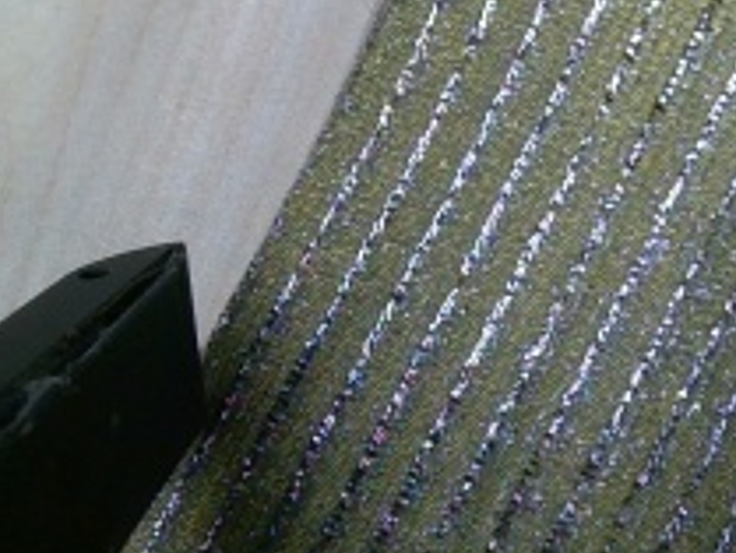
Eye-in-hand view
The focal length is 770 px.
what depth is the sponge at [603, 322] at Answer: 10.2 centimetres.
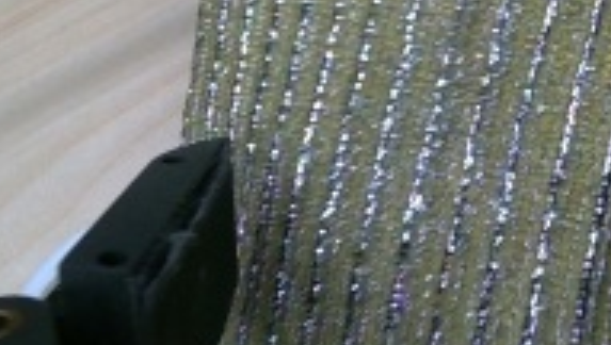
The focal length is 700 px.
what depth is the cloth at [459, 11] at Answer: 8.6 centimetres.
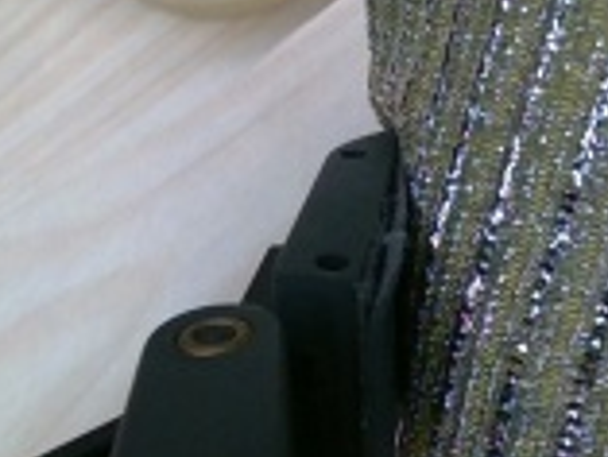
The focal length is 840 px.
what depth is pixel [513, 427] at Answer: 8.1 centimetres.
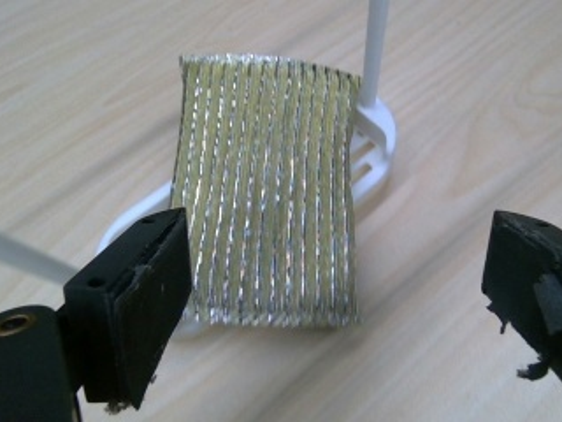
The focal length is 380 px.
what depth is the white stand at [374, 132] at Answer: 19.5 centimetres.
